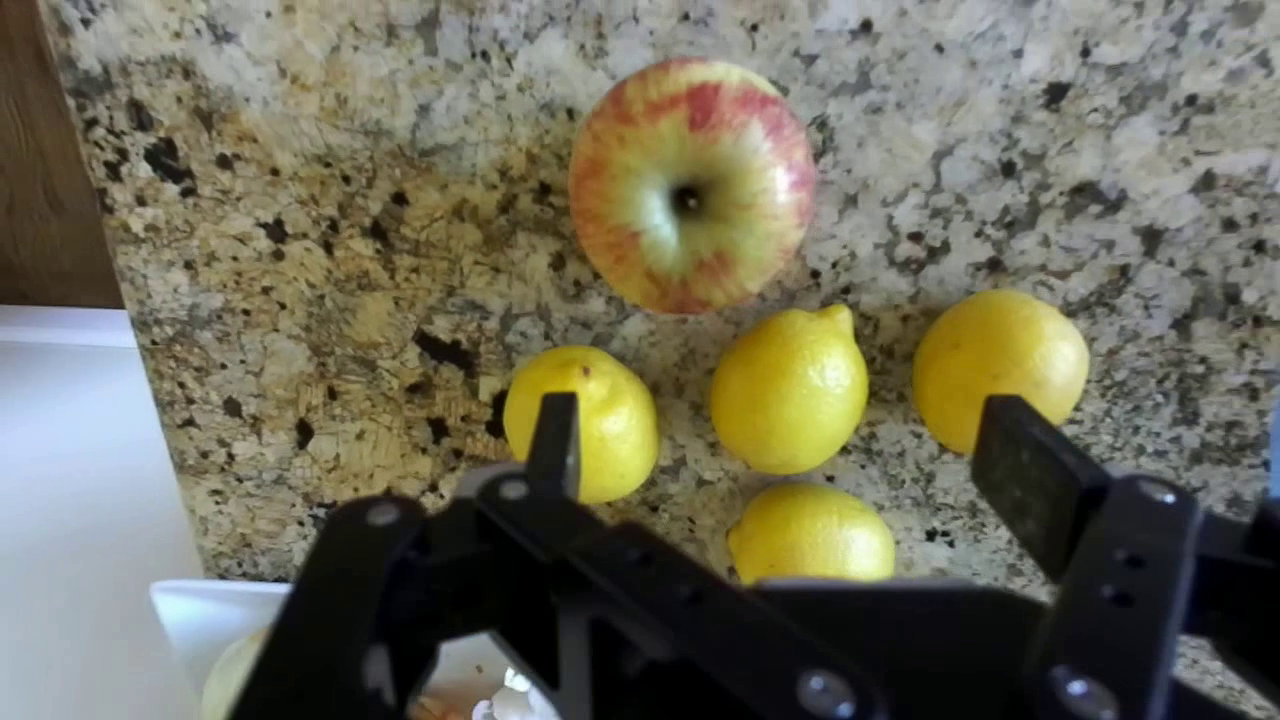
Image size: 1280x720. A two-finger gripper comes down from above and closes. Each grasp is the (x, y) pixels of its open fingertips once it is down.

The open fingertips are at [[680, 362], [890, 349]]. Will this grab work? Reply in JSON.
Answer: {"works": true}

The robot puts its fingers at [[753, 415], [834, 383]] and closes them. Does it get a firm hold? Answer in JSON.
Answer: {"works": false, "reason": "too_narrow"}

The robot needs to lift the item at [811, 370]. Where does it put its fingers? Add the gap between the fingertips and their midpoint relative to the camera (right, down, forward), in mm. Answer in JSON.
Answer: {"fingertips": [[683, 396], [890, 364]], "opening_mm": 82, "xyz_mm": [56, 8, 294]}

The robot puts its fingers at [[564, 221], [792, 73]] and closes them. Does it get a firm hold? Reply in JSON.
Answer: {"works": true}

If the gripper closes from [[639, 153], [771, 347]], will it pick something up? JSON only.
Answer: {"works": false, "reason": "finger_hits_object"}

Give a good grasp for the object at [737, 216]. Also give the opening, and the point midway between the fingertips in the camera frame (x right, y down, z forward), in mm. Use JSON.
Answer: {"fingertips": [[562, 158], [823, 207]], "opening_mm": 90, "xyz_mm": [16, -61, 249]}

